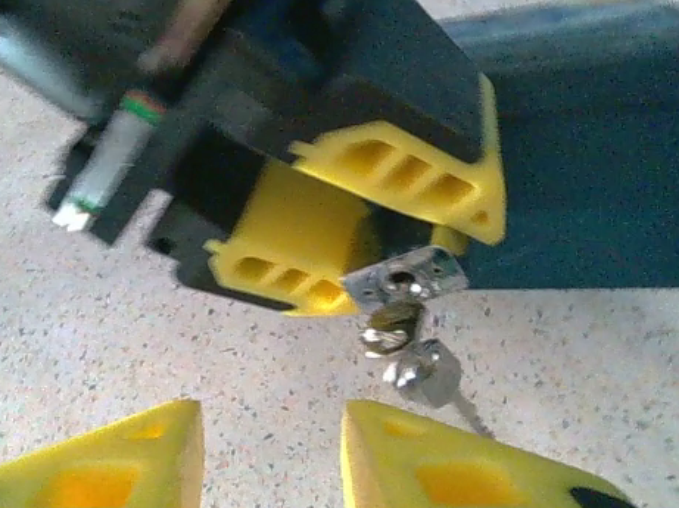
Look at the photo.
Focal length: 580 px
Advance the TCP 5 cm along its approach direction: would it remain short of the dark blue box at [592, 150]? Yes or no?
yes
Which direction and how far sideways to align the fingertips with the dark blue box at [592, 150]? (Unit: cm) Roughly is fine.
9 cm right to line up with the dark blue box at [592, 150].
